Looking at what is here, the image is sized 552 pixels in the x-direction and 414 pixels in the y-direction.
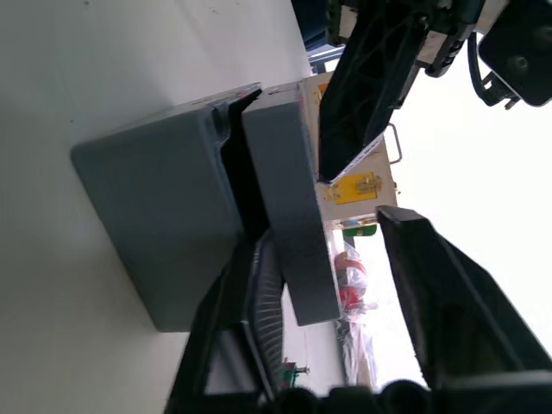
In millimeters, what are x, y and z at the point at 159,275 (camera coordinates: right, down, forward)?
(-36, 21, 105)

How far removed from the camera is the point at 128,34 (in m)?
0.12

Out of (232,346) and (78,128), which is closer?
(232,346)

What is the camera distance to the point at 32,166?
7.6cm

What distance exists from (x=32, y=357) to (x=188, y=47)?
0.500 feet

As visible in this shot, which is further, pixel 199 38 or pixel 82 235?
pixel 199 38

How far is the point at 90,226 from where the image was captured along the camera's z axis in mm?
91

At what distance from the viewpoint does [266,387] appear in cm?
6.5

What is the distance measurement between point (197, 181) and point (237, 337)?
4.4 cm

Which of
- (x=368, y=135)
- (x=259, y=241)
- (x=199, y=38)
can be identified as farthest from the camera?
(x=199, y=38)

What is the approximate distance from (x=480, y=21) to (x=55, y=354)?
187mm

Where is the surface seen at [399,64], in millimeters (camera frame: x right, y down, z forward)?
(46, -52, 122)

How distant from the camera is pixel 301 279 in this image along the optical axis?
0.09 m

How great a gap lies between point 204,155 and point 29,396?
0.07 metres

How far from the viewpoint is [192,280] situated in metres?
0.10

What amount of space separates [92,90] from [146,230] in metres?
0.04

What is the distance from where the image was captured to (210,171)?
0.293ft

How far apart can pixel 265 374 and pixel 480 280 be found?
46 millimetres

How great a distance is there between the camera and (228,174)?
92 mm

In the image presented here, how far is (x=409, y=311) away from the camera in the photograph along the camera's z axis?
72 mm

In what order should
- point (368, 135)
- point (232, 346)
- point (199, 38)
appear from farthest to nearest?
point (199, 38) → point (368, 135) → point (232, 346)

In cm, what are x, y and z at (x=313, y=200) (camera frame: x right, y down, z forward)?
(1.0, -0.2, 8.4)

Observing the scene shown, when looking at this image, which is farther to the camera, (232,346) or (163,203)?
(163,203)
